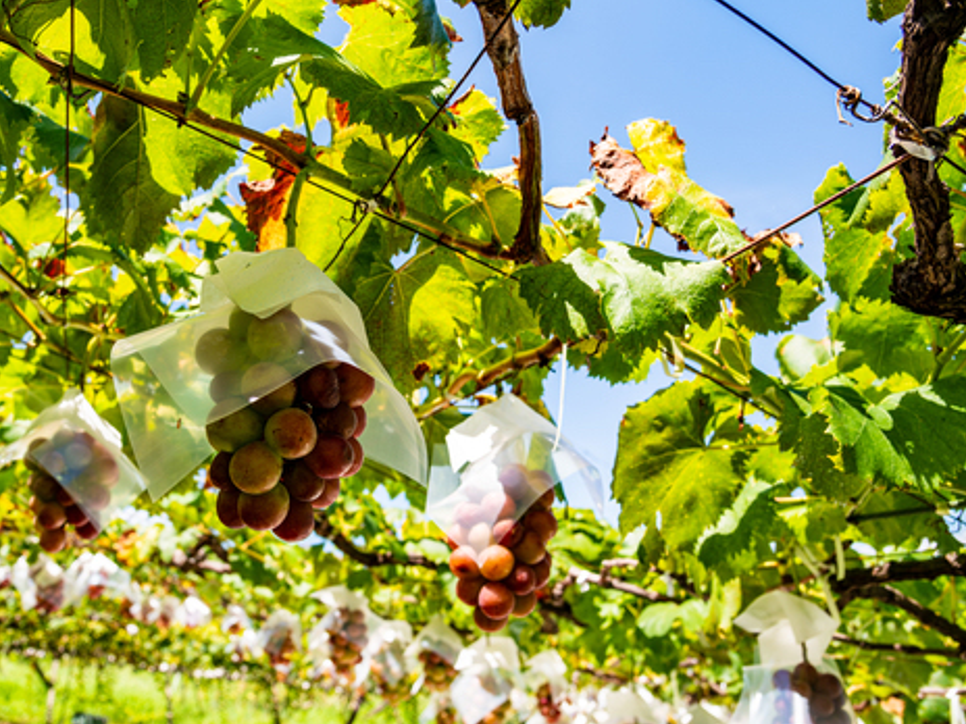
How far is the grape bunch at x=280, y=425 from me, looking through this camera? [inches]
About 29.9in.
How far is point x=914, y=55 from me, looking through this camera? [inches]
About 34.2in.
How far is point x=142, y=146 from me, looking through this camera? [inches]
About 44.3in.
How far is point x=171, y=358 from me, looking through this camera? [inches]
About 32.4in.
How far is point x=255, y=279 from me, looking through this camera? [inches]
About 31.1in.
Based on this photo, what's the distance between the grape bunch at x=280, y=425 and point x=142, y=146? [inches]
Roughly 19.7in.
